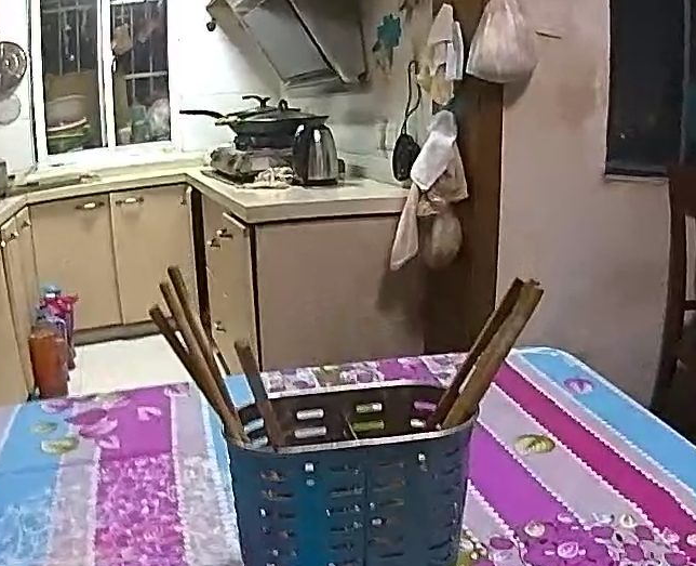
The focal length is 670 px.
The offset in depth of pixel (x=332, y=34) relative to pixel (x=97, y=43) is -0.93 meters.
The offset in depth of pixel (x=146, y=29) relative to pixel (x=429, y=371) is 2.55 meters.
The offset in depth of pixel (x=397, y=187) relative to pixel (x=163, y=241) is -0.98 meters.
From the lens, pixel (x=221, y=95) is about 3.46 meters away.
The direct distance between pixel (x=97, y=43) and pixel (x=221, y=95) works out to 0.75 meters.
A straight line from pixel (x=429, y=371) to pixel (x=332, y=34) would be 1.85 meters long.
